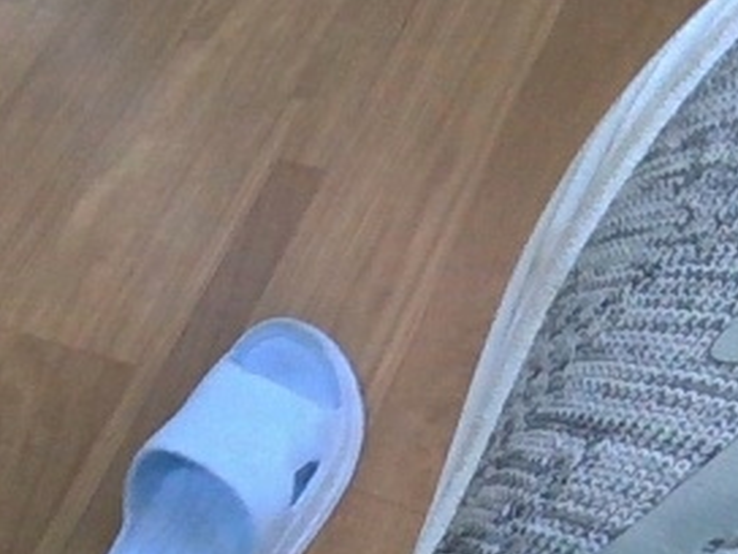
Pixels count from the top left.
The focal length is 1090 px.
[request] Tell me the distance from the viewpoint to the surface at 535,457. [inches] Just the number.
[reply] 3.7
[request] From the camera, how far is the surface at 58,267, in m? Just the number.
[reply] 0.715
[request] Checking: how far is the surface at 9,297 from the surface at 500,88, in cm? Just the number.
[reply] 35.0
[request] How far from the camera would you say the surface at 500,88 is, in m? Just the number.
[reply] 0.729
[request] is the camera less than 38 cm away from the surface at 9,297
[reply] No.
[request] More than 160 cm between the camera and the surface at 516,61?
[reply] No.
